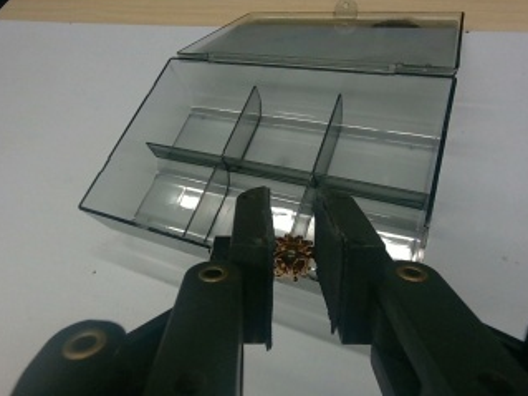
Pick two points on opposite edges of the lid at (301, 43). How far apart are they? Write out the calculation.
Physical size ≈ 18.9 cm
Edge pixels: (194, 43), (459, 43)
Apparent size = 459 - 194 = 265 px
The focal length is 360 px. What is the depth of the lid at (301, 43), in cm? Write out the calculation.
Depth = focal length · physical size / apparent size = 360 · 18.9 / 265 = 25.7 cm
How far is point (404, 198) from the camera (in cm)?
19.0
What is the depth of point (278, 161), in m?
0.239
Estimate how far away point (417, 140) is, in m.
0.218
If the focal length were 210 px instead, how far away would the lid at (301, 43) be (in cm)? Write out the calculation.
Depth = focal length · physical size / apparent size = 210 · 18.9 / 265 = 15.0 cm
